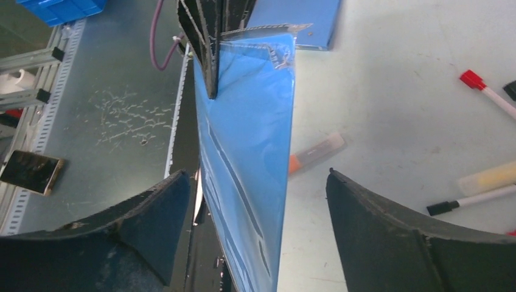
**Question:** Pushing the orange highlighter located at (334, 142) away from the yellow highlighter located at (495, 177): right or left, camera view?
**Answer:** left

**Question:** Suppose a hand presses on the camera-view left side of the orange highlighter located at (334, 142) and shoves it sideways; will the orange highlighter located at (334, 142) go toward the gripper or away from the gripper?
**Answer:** away from the gripper

